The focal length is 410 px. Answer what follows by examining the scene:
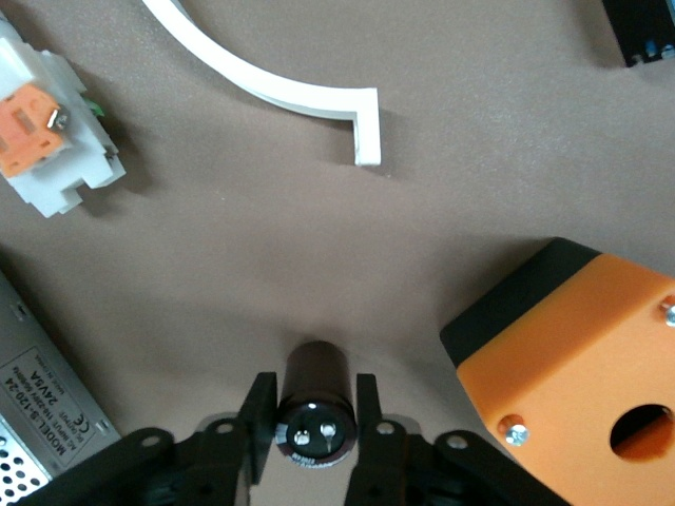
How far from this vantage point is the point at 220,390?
0.630 ft

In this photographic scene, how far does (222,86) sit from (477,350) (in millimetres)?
140

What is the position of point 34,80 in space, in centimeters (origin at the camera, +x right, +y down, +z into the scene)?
(-9.8, -5.7, 13.0)

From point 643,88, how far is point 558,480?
0.15 metres

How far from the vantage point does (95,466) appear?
9.9cm

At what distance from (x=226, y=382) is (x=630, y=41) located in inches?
8.51

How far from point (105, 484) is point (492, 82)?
0.583 feet

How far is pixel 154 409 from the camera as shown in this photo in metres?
0.19

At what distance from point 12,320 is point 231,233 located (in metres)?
0.10

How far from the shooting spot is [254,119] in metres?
0.16

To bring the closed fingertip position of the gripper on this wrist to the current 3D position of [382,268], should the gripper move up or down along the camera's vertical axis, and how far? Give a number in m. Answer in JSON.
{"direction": "up", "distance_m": 0.058}

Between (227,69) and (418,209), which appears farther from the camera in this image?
(418,209)

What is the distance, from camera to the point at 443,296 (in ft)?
0.59

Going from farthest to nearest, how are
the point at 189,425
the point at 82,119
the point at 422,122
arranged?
the point at 189,425 → the point at 422,122 → the point at 82,119

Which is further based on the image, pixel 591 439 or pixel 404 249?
pixel 404 249

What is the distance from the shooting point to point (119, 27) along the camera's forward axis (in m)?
0.15

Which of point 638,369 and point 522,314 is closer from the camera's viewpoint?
point 638,369

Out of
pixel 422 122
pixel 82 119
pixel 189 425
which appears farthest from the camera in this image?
pixel 189 425

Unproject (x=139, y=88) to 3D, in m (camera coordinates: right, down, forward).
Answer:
(-0.078, -0.066, 0.157)

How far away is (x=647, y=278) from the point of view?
12.1 centimetres

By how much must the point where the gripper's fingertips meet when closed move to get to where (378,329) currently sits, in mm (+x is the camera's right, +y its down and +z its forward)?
(27, -30, 21)

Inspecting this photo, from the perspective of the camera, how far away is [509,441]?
0.405 feet

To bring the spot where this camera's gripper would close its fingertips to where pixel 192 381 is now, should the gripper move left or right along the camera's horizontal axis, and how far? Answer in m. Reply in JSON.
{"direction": "left", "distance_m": 0.059}

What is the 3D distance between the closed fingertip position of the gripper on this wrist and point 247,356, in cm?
4.4

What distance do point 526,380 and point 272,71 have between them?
0.14 meters

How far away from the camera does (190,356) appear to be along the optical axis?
0.19 metres

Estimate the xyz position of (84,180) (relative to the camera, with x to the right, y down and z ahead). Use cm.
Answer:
(-9.2, -2.8, 14.6)
